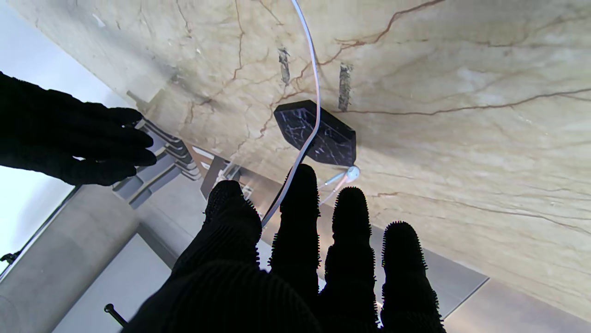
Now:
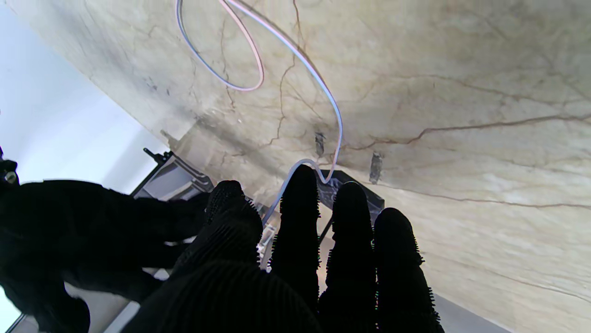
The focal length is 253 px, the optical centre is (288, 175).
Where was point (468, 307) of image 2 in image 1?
[438, 251]
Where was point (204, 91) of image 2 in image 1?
[154, 13]
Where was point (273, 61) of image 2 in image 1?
out of view
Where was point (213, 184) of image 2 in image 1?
[189, 152]
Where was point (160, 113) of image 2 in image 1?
[117, 59]
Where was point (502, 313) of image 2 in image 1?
[469, 252]
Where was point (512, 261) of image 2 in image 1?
[482, 185]
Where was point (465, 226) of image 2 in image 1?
[436, 149]
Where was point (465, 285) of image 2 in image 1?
[435, 225]
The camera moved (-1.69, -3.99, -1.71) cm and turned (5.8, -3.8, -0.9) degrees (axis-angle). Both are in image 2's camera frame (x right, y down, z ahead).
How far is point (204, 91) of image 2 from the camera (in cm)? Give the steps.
Same point in image 1: (154, 13)
Lens distortion: small
Without the rotation = (154, 13) rotated by (-5.8, 3.8, 0.9) degrees = (184, 49)
Disparity in y = 49 - 91 = -42 px
Pixels from centre = 49 - 175 = -126 px
Depth = (focal length * move down - pixels from centre * move ahead) / disparity = (253 * (-3.99) - (-126) * (-1.71)) / (-42) = (-1009.47 - 215.46) / (-42) = -1224.93 / (-42) = 29.2 cm
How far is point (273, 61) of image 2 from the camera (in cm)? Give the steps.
Same point in image 1: out of view, so can't triangulate
Depth ~ 17.6 cm
